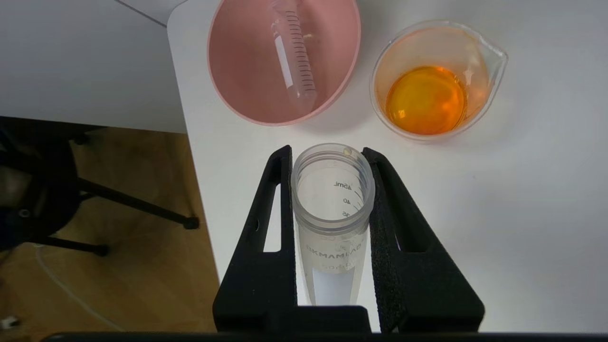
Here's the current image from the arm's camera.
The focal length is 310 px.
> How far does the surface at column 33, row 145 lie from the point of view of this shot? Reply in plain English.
Depth: 85.0 cm.
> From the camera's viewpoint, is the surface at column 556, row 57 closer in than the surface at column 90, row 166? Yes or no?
yes
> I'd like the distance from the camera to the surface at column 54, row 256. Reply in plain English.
The camera is 173.8 cm from the surface at column 54, row 256.
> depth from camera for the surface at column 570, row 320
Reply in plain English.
I'd say 26.5 cm.
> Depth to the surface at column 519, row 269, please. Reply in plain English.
The camera is 27.7 cm from the surface at column 519, row 269.
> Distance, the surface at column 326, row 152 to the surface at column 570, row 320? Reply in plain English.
Best guess: 30.3 cm.
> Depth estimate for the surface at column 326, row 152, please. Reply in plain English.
The surface at column 326, row 152 sits about 11.7 cm away.
